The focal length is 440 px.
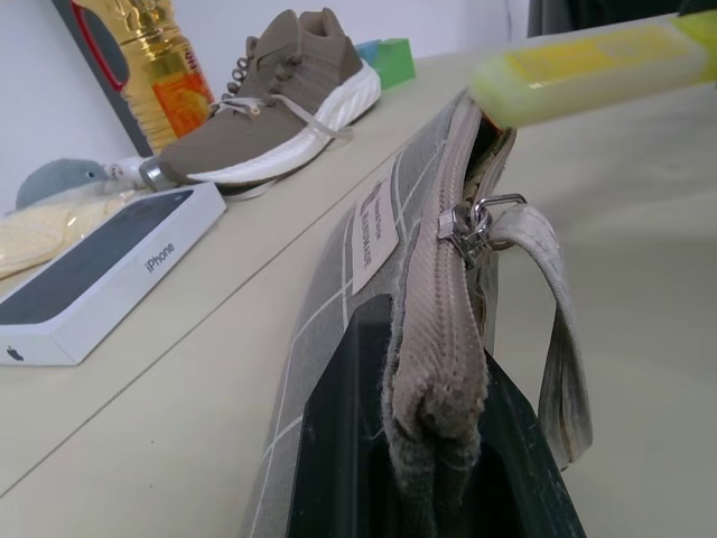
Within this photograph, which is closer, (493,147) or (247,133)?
(493,147)

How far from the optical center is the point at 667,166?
0.23 m

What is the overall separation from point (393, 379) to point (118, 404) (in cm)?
19.3

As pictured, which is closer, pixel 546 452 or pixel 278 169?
pixel 546 452

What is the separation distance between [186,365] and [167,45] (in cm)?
42.4

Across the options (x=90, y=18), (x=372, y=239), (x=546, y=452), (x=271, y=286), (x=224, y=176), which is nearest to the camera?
(x=546, y=452)

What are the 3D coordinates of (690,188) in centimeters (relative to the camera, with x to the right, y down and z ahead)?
(16.0, -3.9, 21.2)

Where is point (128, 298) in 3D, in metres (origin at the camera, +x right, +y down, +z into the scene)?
(-0.145, 0.018, 0.278)

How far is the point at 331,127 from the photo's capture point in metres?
0.43

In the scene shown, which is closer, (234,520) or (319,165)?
(234,520)

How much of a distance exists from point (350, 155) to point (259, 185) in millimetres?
85

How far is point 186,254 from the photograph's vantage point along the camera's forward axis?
326 mm

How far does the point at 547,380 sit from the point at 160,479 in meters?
0.14

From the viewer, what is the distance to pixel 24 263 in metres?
0.39

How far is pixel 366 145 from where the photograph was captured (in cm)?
41.0

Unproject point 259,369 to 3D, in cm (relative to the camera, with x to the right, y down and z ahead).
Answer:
(-4.4, 4.4, 19.8)

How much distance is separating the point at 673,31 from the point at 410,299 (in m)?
0.12

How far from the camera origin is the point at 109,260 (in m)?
0.29

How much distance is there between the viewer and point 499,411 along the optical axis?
62 mm

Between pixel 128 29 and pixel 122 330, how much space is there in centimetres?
37.8

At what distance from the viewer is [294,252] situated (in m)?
0.28

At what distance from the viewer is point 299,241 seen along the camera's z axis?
29.0 centimetres

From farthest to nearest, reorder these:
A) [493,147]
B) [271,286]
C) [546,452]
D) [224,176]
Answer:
[224,176], [271,286], [493,147], [546,452]
